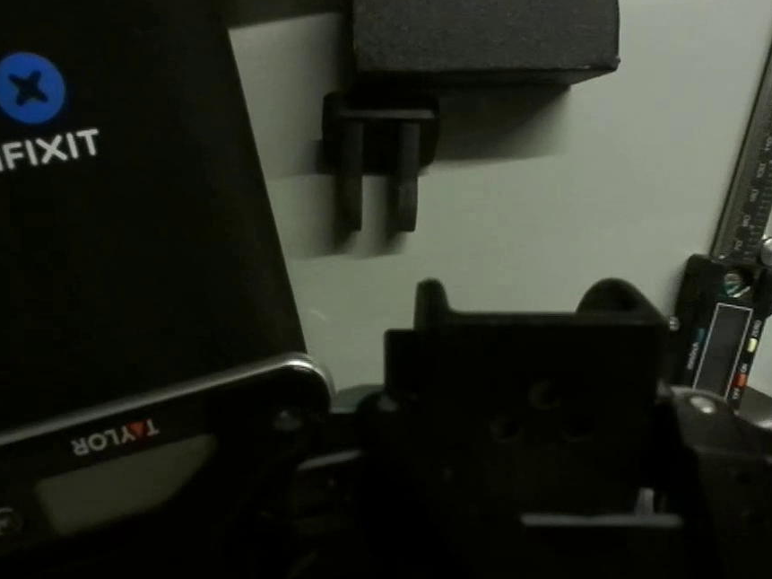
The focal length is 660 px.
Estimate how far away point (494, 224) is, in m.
0.255
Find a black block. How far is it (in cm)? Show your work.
Position in the image: (476, 18)
Edge pixels: (352, 19), (619, 19)
Apparent span = 619 - 352 = 267 px
True span ≈ 8.1 cm
Depth = focal length × true span / apparent span = 660 × 8.1 / 267 = 20.0 cm
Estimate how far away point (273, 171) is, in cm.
24.5
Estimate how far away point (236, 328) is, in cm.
23.1
